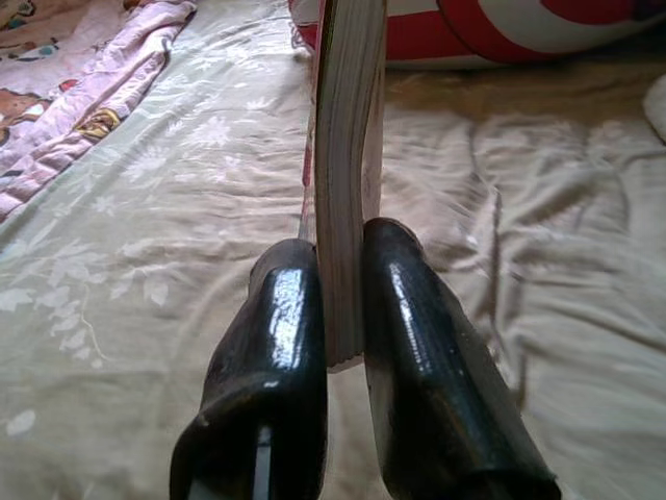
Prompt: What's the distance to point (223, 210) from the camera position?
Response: 0.509 m

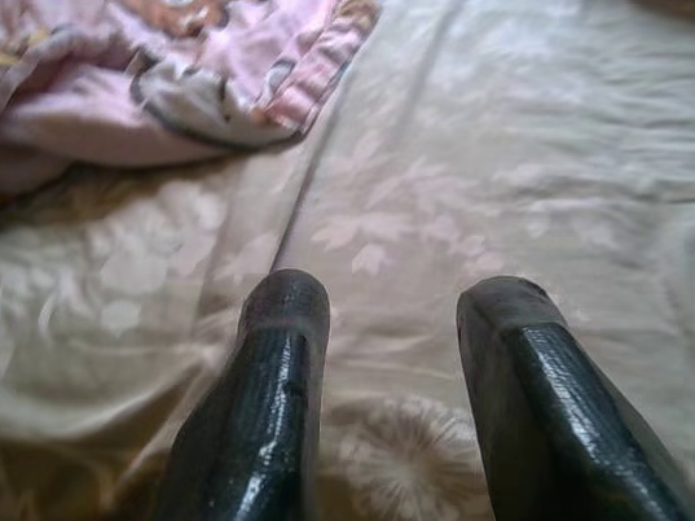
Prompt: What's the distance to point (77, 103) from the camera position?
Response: 0.433 m

